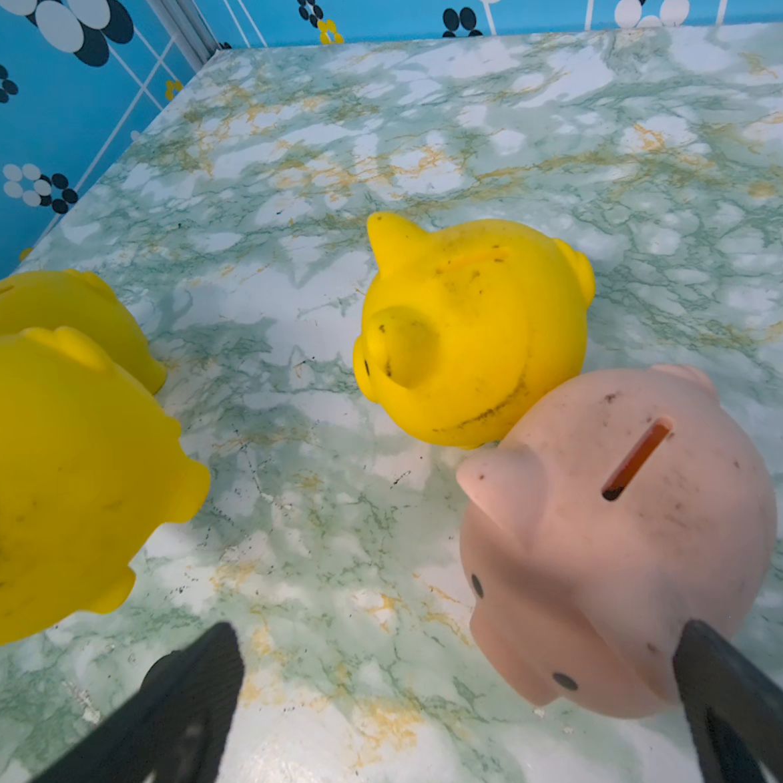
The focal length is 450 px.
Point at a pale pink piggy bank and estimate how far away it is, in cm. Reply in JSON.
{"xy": [619, 527], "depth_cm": 12.7}
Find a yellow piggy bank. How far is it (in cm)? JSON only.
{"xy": [481, 293], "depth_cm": 18.5}
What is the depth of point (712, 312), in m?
0.260
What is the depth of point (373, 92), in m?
0.471
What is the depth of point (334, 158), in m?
0.431
